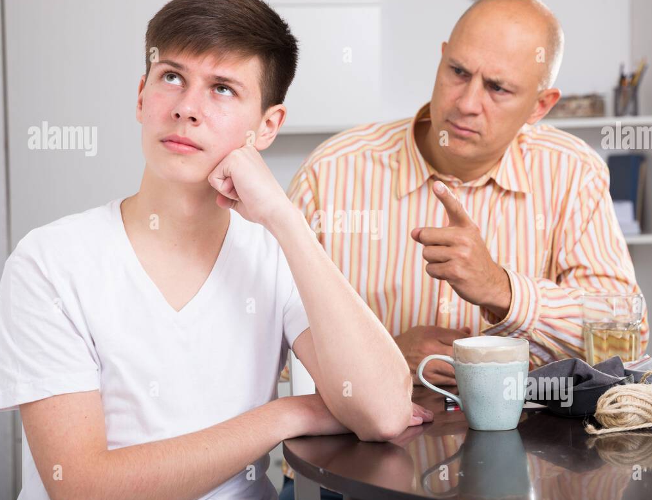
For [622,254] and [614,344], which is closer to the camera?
[614,344]

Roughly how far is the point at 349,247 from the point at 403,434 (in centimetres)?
78

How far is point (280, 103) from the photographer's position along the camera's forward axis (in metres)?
1.39

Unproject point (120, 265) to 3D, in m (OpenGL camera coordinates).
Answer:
(-0.29, -0.02, -1.21)

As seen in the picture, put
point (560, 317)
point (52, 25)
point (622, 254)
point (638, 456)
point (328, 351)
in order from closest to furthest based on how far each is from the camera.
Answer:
1. point (638, 456)
2. point (328, 351)
3. point (560, 317)
4. point (622, 254)
5. point (52, 25)

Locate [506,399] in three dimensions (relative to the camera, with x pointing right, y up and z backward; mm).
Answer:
(231, -192, -1073)

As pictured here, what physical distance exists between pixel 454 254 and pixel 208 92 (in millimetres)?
485

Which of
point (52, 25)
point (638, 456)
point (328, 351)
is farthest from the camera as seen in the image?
point (52, 25)

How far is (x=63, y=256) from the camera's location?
1.17 metres

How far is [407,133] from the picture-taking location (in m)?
1.92

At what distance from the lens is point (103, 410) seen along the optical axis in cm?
117

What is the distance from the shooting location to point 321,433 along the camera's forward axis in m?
1.13

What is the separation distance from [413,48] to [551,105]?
1307mm

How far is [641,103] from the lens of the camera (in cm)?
317

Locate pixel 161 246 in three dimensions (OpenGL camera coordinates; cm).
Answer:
(-24, 1, -126)

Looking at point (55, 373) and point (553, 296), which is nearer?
point (55, 373)

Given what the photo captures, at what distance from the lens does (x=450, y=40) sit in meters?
1.85

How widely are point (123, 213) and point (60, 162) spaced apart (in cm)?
158

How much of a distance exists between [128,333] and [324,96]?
1.78 metres

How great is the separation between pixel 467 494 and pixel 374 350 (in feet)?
1.10

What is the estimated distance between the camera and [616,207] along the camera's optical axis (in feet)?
9.74

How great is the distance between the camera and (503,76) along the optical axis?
1782mm

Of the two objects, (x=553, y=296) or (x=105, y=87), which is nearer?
(x=553, y=296)
